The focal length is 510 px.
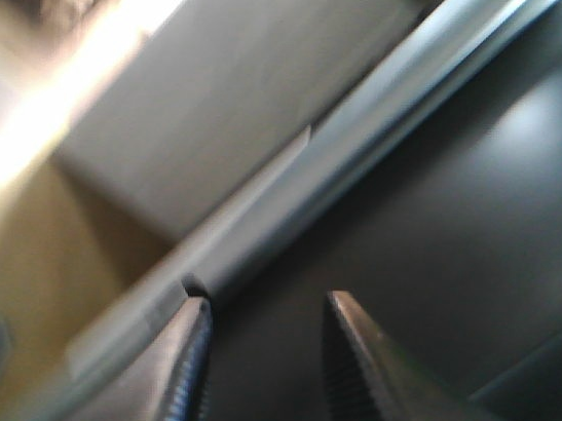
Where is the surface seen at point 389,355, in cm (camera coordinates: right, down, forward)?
(1.9, 2.5, 8.8)

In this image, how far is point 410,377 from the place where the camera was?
81 mm

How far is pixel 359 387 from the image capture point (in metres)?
0.09

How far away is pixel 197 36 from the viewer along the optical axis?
1.04m

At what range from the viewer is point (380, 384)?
0.08 meters

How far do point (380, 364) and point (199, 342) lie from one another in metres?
0.04

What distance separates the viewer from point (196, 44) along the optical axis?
1052 millimetres

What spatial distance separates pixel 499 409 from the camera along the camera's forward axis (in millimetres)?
369

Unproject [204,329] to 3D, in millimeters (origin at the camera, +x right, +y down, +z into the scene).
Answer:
(-16, 26, 109)

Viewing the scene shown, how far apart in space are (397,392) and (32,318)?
4.434ft

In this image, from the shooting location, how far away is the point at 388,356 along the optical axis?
3.45 inches

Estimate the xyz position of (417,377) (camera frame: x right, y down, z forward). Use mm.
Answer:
(22, 26, 81)

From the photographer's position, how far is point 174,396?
8.2 cm

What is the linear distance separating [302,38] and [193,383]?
3.239 ft

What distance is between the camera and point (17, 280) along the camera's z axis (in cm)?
126.8

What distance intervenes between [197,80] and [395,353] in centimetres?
106.2
